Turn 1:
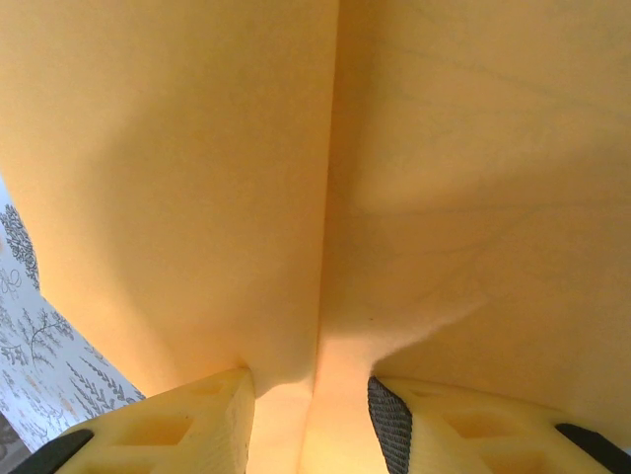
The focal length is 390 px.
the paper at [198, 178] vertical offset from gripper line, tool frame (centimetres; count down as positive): -4.9
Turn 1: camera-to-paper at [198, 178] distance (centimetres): 7.9
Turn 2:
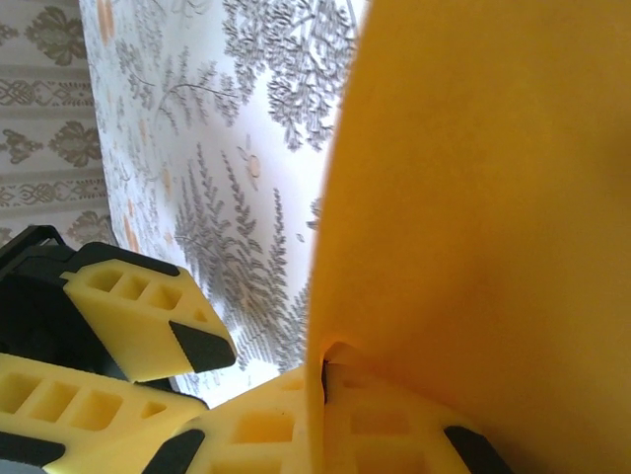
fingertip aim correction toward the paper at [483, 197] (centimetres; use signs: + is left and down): [-2.5, -5.1]
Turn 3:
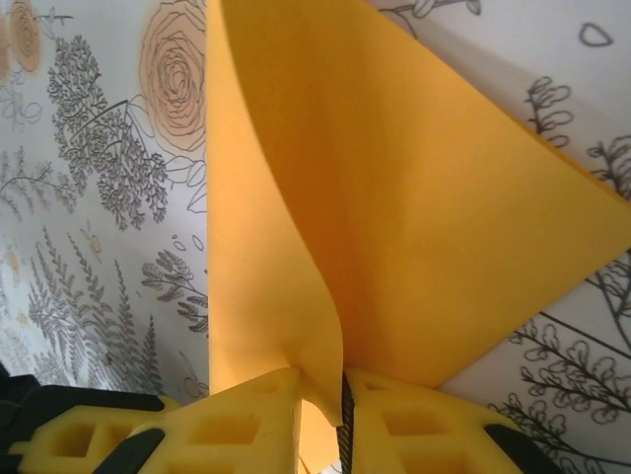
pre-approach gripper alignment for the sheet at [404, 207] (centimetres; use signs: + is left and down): [-1.4, -4.7]
